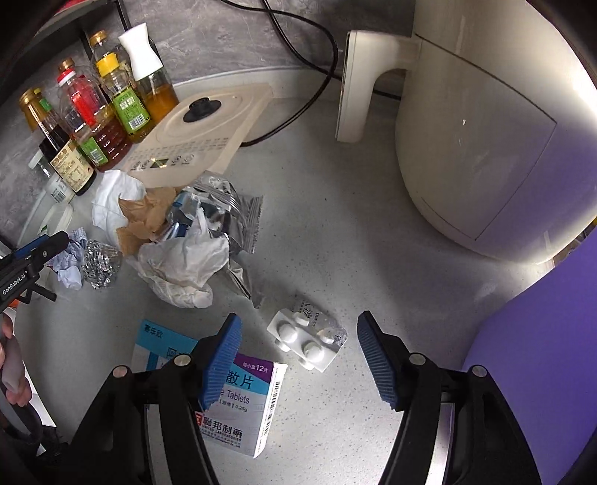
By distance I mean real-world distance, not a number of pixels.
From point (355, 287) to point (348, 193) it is 84 millimetres.
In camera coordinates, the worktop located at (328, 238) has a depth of 171 millimetres.
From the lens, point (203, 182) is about 151 millimetres away.
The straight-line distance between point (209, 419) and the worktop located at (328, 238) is 148 millimetres.
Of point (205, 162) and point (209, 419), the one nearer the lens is point (209, 419).
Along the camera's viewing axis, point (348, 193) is 189 millimetres out.
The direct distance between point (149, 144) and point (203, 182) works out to 179 millimetres.
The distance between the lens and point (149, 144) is 230 millimetres.
